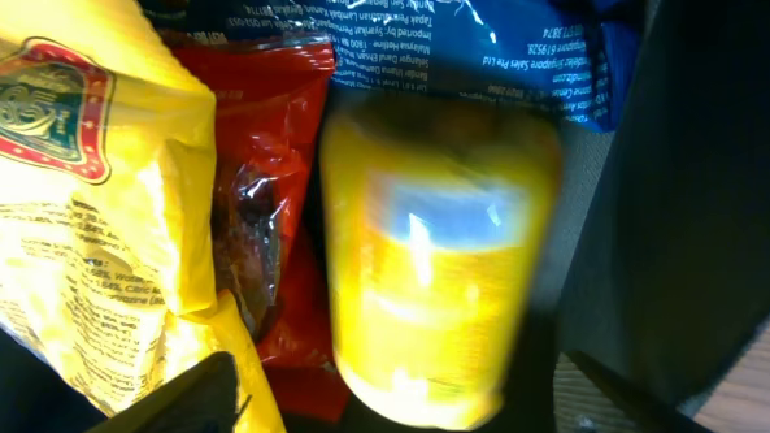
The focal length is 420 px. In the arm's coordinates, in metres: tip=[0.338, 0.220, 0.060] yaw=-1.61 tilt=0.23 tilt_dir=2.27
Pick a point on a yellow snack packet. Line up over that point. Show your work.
Yellow snack packet: pixel (99, 152)
Where the gripper would land: (401, 329)
Error right in the image ≈ -0.045 m
Error up in the image ≈ 0.055 m
Image right, in the arm's axes = (cos(yaw), sin(yaw)) = (cos(-1.61), sin(-1.61)) = (-0.039, -0.999)
Image up, in the arm's axes = (-sin(yaw), cos(yaw)) = (0.999, -0.039)
Move = error right × image right + error up × image up = -0.045 × (-0.039, -0.999) + 0.055 × (0.999, -0.039) = (0.057, 0.043) m
New position = tip + move = (0.338, 0.220) + (0.057, 0.043) = (0.395, 0.263) m
Length of the move = √(0.057² + 0.043²) = 0.071 m
Lined up to begin with (within 0.02 m)? 0.071 ≥ 0.02, so no
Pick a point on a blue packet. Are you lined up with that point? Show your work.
Blue packet: pixel (538, 53)
Where the gripper would land: (401, 329)
Error right in the image ≈ 0.023 m
Error up in the image ≈ 0.065 m
Image right, in the arm's axes = (cos(yaw), sin(yaw)) = (cos(-1.61), sin(-1.61)) = (-0.039, -0.999)
Image up, in the arm's axes = (-sin(yaw), cos(yaw)) = (0.999, -0.039)
Move = error right × image right + error up × image up = 0.023 × (-0.039, -0.999) + 0.065 × (0.999, -0.039) = (0.064, -0.026) m
New position = tip + move = (0.338, 0.220) + (0.064, -0.026) = (0.402, 0.194) m
Length of the move = √(0.064² + (-0.026)²) = 0.069 m
Lined up (within 0.02 m)? 0.069 ≥ 0.02, so no
